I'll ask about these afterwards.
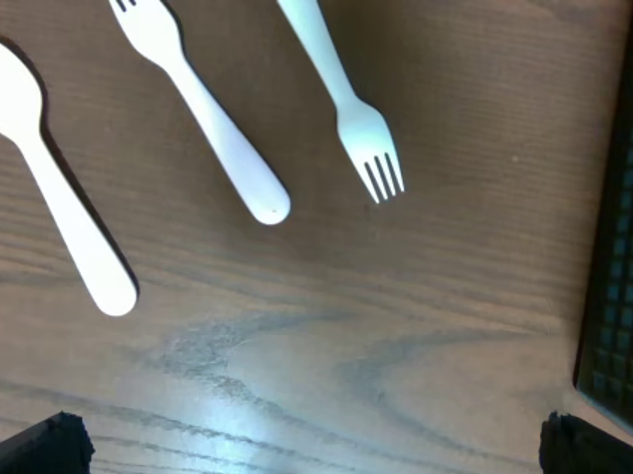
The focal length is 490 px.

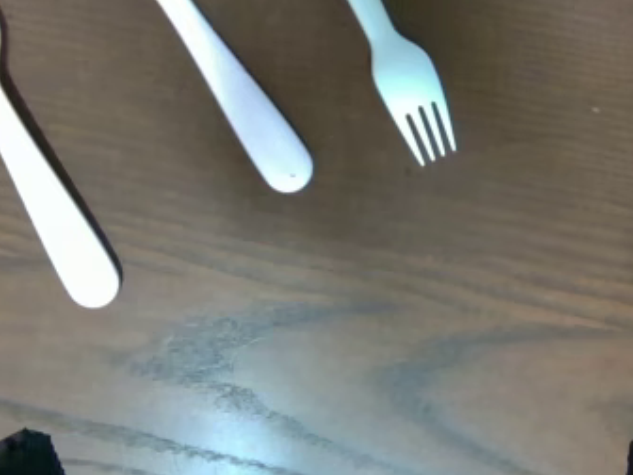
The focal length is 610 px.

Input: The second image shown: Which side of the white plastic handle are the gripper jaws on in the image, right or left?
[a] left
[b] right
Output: [b]
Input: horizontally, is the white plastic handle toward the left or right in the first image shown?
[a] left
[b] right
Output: [a]
